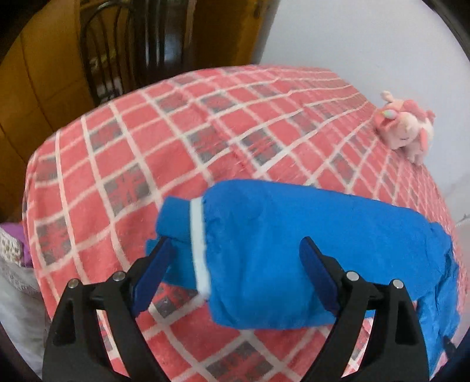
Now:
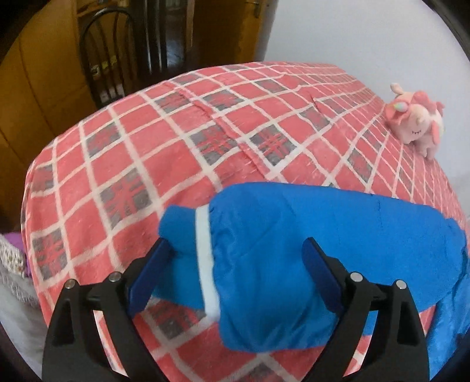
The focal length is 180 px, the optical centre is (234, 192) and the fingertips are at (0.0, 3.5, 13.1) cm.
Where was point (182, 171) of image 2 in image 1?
[178, 167]
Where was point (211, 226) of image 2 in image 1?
[204, 216]
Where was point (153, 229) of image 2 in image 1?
[152, 216]
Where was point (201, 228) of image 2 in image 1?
[195, 217]
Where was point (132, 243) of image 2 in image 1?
[132, 228]
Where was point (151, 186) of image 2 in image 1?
[151, 179]
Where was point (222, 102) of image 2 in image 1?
[217, 104]
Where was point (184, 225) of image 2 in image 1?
[181, 215]
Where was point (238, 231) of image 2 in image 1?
[226, 220]
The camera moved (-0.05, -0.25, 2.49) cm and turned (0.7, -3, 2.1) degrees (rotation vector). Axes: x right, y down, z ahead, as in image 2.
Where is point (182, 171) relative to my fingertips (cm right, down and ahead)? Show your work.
Match in image 1: (178, 167)
Lens distortion: small
Corrected for the turn = (178, 167) rotated by (-0.7, 3, -2.1) degrees = (187, 171)
Shift in x = 187 - 182 = 5 px, too small to triangulate
Depth by eye ≈ 17.9 cm
Right of the camera ≈ -5.4 cm
Down from the camera ≈ -2.2 cm
Offset = (right, down, depth) - fingertips = (-5.4, -2.2, 17.9) - (0.0, 3.5, 13.1) = (-5.4, -5.7, 4.8) cm
Would closing now pinch that exact spot? no
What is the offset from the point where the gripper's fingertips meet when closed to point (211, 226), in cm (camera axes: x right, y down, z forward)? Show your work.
Match in image 1: (204, 216)
Lens distortion: small
Corrected for the turn = (204, 216) rotated by (-0.7, 3, -2.1) degrees = (214, 219)
Shift in y = 219 - 226 = -7 px, too small to triangulate
Depth by eye ≈ 13.6 cm
Right of the camera = (x - centre x) * depth / focal length = (211 - 234) * 13.6 / 180 = -1.7 cm
Down from the camera = (y - centre y) * depth / focal length = (226 - 192) * 13.6 / 180 = 2.6 cm
Offset = (right, down, depth) - fingertips = (-1.7, 2.6, 13.6) - (0.0, 3.5, 13.1) = (-1.7, -0.9, 0.5) cm
Would closing now pinch that exact spot? maybe
